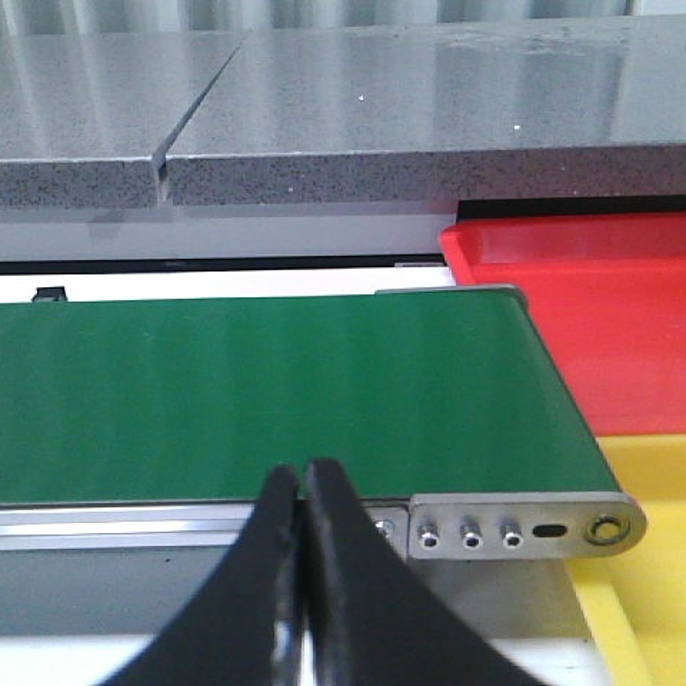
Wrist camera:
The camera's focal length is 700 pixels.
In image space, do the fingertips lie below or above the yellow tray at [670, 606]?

above

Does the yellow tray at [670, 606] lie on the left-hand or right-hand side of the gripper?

right

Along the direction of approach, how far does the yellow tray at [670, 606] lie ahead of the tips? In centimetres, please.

13 centimetres

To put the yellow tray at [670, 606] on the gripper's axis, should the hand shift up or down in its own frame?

down

